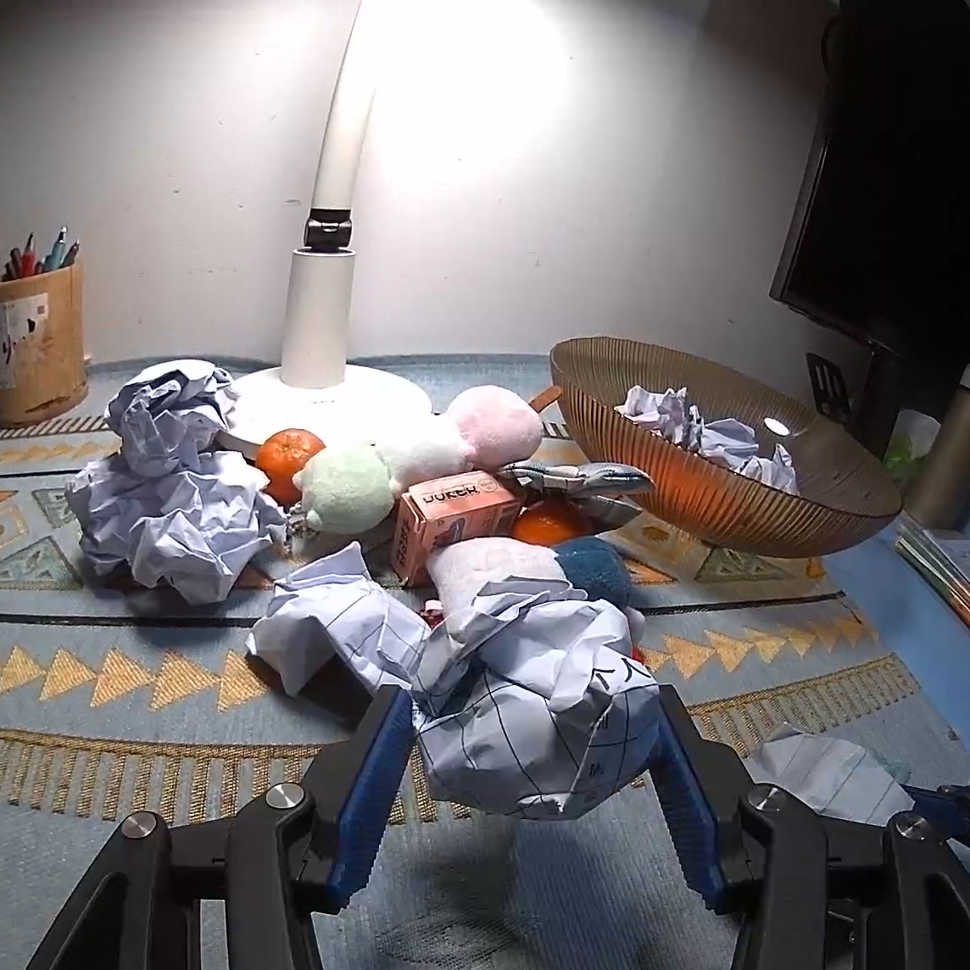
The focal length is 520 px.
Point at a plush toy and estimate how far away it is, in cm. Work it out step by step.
Pixel: (502, 430)
Edges: (466, 440), (529, 406)
Size in the image = √((529 − 466)² + (440 − 406)²) = 72 px
Physical size ≈ 3.3 cm
Depth = focal length × physical size / size in the image = 520 × 3.3 / 72 = 23.8 cm
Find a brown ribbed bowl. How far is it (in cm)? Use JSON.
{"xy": [850, 498], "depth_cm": 34.2}
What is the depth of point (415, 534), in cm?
20.8
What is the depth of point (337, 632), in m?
0.15
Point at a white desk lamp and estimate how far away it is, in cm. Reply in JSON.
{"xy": [323, 395], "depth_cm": 33.6}
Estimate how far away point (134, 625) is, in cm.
17.0
